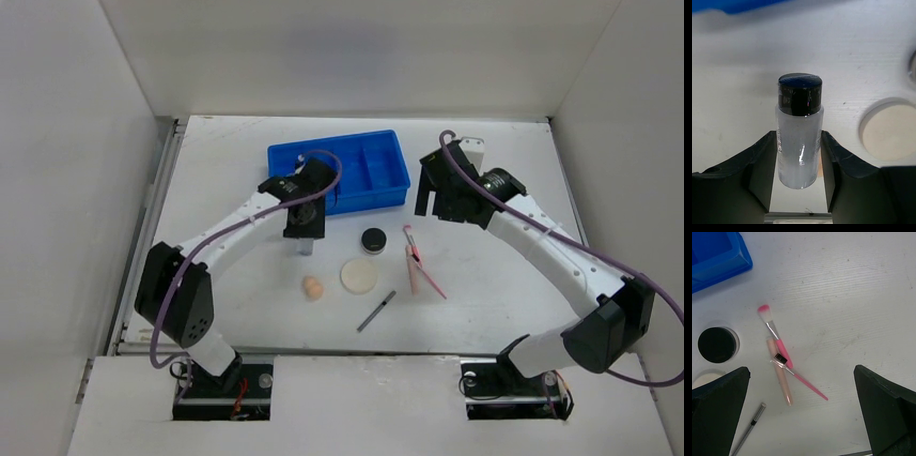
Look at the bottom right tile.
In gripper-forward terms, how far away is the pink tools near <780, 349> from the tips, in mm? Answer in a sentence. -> Along where the gripper points, the separation between its tips and the pink tools near <780, 349> is 126 millimetres.
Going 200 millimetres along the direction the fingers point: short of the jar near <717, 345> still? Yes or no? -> no
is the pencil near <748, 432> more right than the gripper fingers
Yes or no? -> no
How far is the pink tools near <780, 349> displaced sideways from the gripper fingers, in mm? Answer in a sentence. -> The lateral move that lines the hand up with the pink tools near <780, 349> is 44 millimetres to the left.
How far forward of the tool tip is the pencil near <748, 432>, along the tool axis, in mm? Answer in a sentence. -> To be level with the pencil near <748, 432>, the gripper must still advance 19 millimetres.
